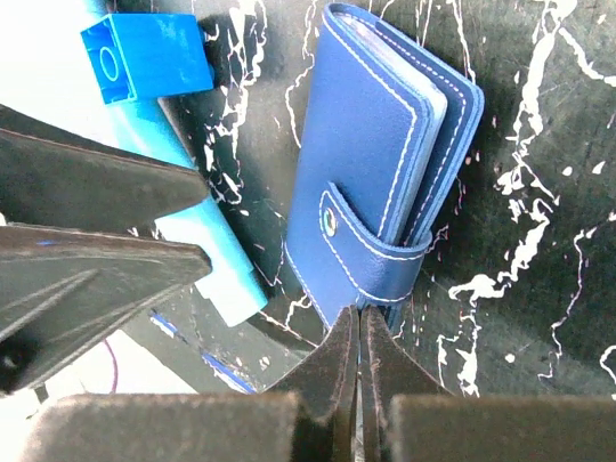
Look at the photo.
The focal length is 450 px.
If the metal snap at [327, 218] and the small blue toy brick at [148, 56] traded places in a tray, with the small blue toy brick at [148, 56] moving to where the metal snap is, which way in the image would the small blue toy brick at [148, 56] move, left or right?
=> right
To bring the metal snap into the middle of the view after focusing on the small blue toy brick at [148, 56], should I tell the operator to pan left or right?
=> right
